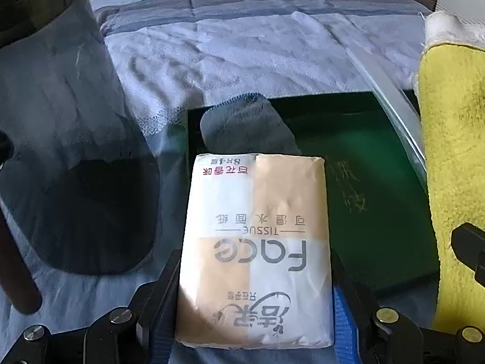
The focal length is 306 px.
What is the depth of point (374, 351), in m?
0.065
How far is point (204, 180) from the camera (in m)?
0.109
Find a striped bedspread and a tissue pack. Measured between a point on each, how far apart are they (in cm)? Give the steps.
Striped bedspread: at (229, 55), depth: about 44.1 cm
Tissue pack: at (257, 248), depth: about 9.4 cm
Offset in the image plane: about 21.8 cm
Depth offset = 44.1 - 9.4 = 34.7 cm
Distance = sqrt(offset in the image plane^2 + depth offset^2) = sqrt(21.8^2 + 34.7^2) = 41.0 cm
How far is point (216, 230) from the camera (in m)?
0.098
